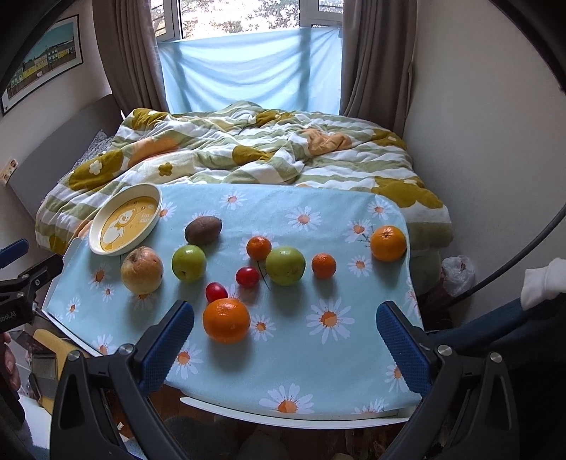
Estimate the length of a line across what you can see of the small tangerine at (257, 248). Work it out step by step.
True size: about 3.7 cm
Endpoints: (251, 258), (265, 237)
Size in the image = sqrt((265 - 251)^2 + (258 - 237)^2) = 25 px
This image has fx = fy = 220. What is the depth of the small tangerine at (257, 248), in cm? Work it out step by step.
Distance = focal length * true size / size in the image = 220 * 3.7 / 25 = 32.6 cm
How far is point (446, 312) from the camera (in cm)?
64.0
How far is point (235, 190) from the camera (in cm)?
43.4
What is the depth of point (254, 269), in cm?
29.7
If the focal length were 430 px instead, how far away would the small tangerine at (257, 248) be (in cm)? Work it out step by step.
Distance = focal length * true size / size in the image = 430 * 3.7 / 25 = 63.6 cm
